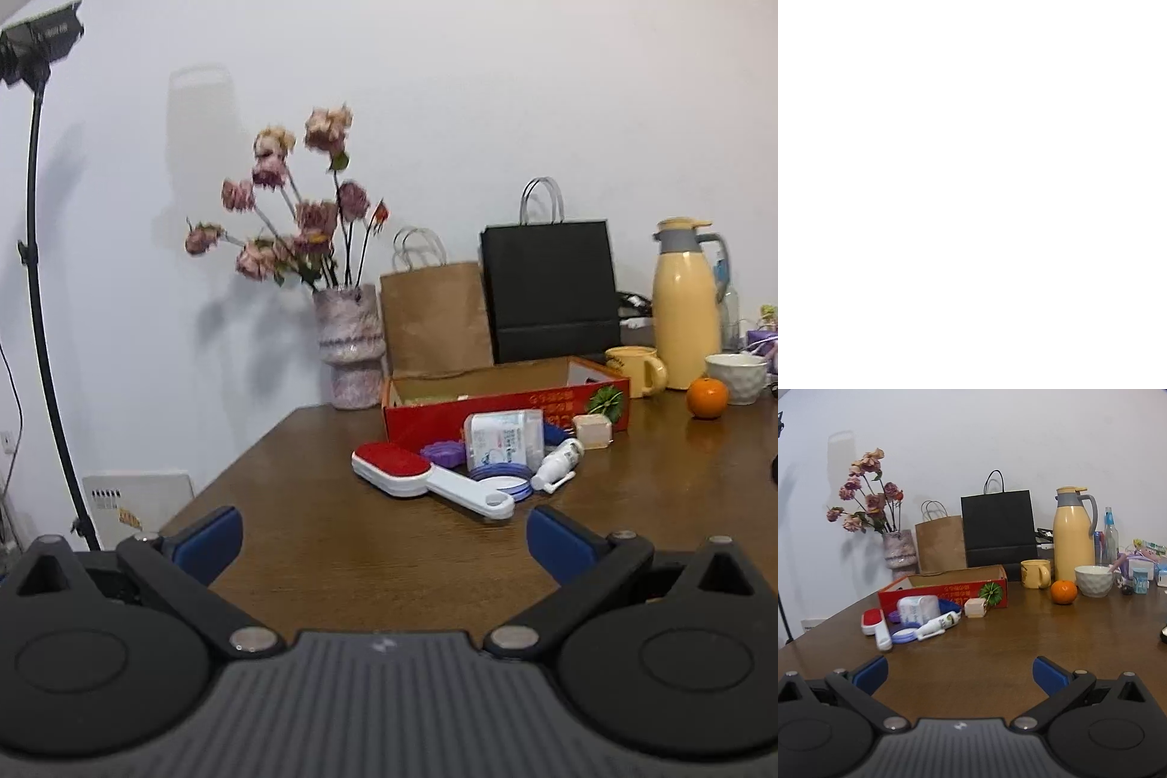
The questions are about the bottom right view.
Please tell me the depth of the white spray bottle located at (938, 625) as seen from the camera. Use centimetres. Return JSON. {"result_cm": 41.8}
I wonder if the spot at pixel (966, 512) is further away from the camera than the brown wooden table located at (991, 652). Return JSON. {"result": true}
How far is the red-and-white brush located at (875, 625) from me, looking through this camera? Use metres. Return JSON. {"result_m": 0.438}
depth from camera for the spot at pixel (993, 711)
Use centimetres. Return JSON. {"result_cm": 20.9}
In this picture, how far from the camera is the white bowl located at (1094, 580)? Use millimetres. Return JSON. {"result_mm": 499}
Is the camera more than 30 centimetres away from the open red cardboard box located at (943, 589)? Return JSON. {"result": true}
